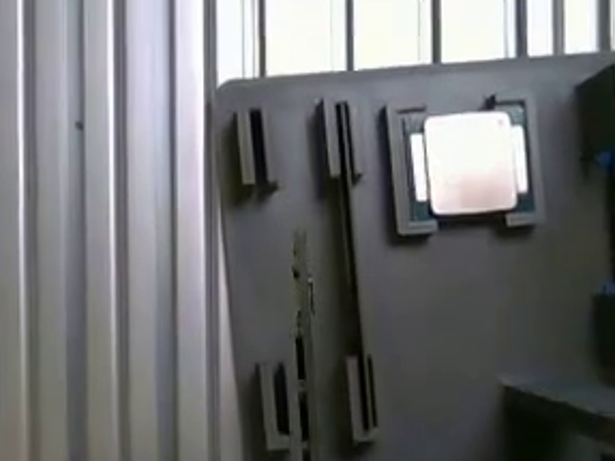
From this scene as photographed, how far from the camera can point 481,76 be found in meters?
0.389

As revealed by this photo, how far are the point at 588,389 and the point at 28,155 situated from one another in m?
0.256

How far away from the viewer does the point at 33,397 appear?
36.0 centimetres

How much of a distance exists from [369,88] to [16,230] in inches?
6.61

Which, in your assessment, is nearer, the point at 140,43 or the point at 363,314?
the point at 363,314

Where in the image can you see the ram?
[305, 442]

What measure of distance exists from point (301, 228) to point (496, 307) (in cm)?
9.3

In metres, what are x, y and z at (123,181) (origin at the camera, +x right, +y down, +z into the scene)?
(-0.082, -0.022, 0.377)

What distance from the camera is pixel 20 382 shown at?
14.17 inches

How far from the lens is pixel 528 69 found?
392 mm

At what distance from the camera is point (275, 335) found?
14.44 inches

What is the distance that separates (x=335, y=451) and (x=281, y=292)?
7.3 centimetres

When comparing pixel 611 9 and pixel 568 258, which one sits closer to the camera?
pixel 568 258

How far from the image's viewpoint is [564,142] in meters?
0.388

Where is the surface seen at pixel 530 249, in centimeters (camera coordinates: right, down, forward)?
(9.8, 0.9, 38.1)

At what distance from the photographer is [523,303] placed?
0.379 meters

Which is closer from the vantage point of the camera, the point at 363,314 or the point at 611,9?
the point at 363,314

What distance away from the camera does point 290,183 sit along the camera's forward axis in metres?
0.375
